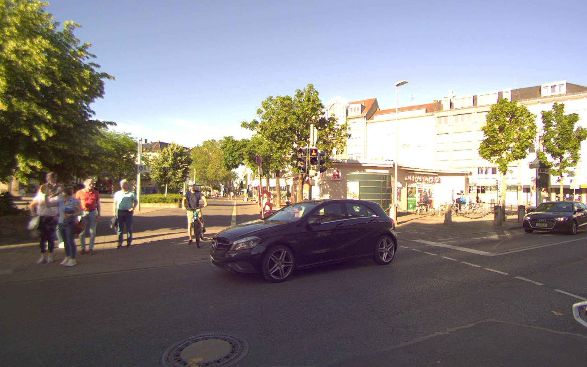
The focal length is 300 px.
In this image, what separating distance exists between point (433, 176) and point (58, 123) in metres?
29.2

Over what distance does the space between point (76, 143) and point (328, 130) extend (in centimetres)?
1250

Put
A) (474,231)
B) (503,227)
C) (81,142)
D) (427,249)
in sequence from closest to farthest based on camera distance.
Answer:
(427,249) → (81,142) → (474,231) → (503,227)

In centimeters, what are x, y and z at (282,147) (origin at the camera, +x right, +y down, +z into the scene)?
(-84, -231, 1907)

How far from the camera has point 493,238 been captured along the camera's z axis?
11321 mm

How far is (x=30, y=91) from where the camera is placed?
8.49m

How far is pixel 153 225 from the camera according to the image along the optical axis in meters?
13.3

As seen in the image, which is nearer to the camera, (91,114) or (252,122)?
(91,114)

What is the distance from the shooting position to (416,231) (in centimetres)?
1306

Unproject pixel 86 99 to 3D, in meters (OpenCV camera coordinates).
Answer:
(-7.61, -3.02, 10.94)

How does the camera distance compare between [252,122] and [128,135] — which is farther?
[128,135]

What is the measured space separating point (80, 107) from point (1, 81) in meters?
3.64

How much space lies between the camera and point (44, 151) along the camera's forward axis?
357 inches

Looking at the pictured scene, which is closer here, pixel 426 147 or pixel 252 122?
pixel 252 122

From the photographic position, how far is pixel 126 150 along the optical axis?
5566 centimetres

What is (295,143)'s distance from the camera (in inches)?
698

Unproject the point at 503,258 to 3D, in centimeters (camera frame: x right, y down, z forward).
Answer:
(493, 167, 714)

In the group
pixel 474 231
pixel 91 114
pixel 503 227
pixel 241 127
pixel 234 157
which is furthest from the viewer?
pixel 241 127

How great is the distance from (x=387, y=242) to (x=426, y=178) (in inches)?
971

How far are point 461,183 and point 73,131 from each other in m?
31.8

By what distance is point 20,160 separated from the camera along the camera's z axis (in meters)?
8.32

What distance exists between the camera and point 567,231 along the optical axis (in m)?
12.8

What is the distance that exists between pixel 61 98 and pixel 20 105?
0.97m
